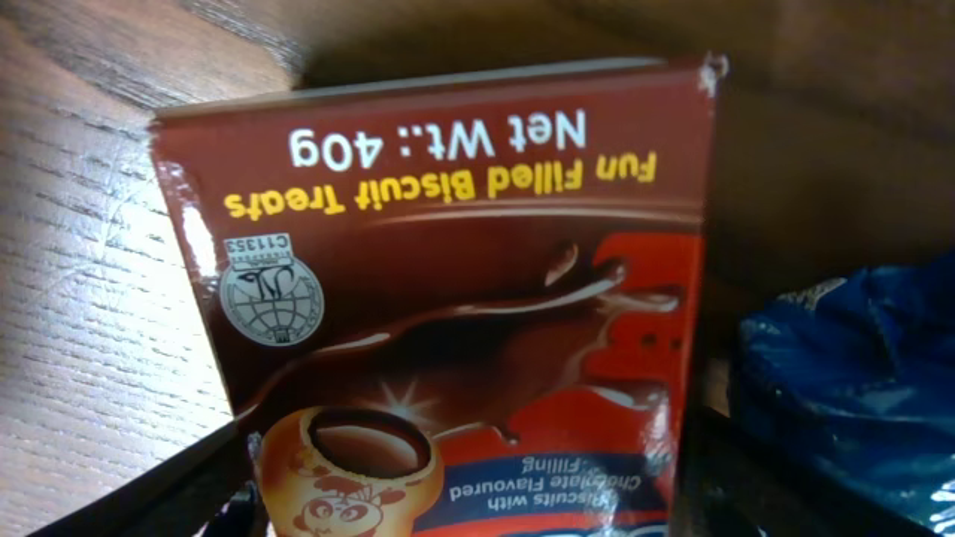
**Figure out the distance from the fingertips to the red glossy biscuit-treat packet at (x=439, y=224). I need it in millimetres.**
roughly 54 millimetres

